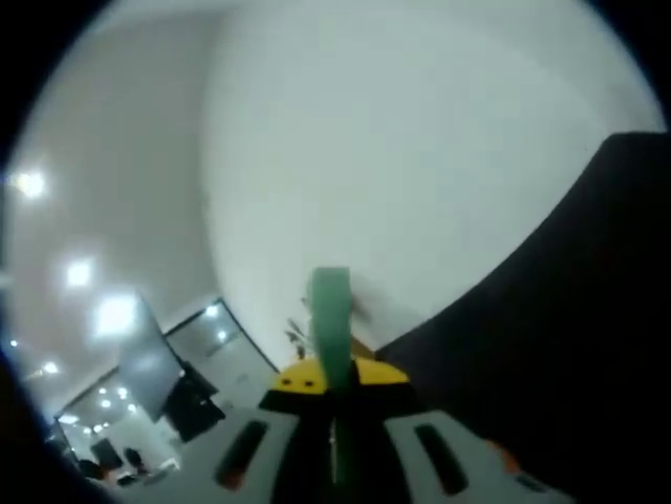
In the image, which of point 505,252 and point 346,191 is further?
point 346,191

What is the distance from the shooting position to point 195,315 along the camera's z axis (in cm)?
237.5

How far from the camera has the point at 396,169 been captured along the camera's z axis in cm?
47.7

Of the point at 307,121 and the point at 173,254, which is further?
the point at 173,254

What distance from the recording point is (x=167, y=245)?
1570 mm

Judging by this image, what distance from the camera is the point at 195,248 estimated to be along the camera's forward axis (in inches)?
74.15

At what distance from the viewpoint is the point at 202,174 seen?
4.380ft

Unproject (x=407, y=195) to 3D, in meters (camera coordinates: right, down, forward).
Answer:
(0.150, -0.134, 0.492)

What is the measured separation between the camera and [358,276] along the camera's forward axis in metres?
0.72

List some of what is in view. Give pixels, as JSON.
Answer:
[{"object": "dark table", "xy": [566, 348]}, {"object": "green broom handle", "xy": [329, 327]}]

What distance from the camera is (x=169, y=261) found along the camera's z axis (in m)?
1.68

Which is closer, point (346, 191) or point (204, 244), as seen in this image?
point (346, 191)

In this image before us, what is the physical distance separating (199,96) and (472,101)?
168.8 cm

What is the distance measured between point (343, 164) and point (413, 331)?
0.53 m

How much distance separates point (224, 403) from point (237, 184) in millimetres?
2449

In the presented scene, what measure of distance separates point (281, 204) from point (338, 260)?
0.32 meters

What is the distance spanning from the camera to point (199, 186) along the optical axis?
148.2 cm

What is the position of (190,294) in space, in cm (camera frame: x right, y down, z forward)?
(-183.2, 50.0, 212.9)
